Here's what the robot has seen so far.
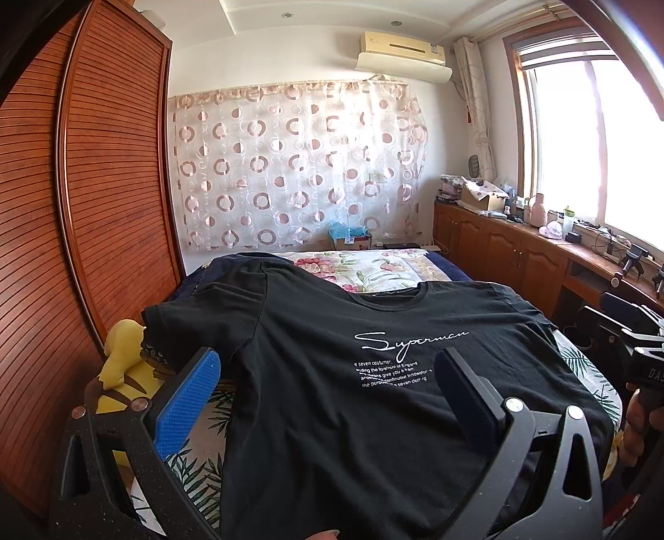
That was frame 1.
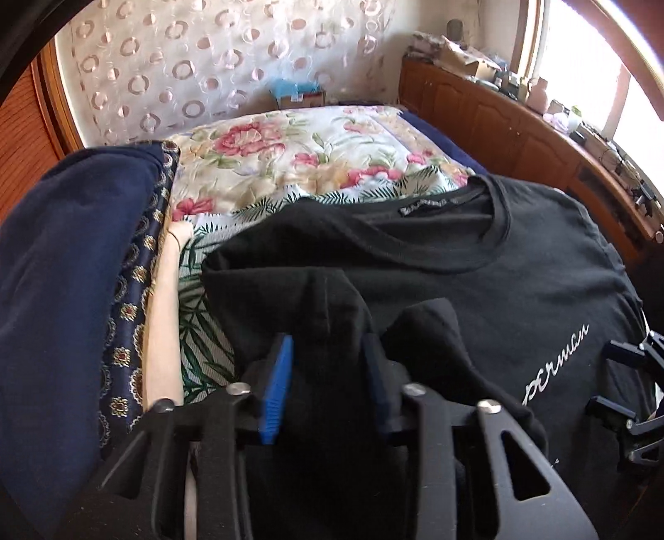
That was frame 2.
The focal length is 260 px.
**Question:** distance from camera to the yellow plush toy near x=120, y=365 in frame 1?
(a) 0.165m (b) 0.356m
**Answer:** (b) 0.356m

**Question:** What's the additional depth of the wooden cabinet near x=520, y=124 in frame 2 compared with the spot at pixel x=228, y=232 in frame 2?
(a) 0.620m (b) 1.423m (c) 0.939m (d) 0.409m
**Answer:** (a) 0.620m

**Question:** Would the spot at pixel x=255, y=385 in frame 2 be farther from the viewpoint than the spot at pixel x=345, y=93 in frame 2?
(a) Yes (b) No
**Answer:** (b) No

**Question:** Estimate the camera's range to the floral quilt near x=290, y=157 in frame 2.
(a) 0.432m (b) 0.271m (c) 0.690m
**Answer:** (c) 0.690m

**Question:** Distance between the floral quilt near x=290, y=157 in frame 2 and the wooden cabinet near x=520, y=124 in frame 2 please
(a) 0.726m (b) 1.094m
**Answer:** (b) 1.094m

